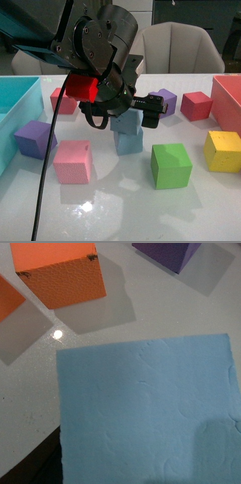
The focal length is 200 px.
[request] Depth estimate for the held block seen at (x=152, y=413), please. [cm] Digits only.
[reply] 6.4
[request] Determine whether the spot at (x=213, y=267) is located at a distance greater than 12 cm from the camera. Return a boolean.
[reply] true
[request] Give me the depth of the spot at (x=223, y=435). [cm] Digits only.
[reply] 6.2
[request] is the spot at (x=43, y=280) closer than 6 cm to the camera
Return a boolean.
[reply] false
